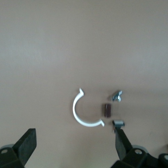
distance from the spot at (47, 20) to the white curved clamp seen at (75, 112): 0.41 m
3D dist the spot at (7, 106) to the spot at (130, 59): 0.59 m
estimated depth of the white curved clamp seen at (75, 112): 0.61 m
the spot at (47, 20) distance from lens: 0.57 m
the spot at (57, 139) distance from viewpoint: 0.63 m
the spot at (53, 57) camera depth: 0.59 m
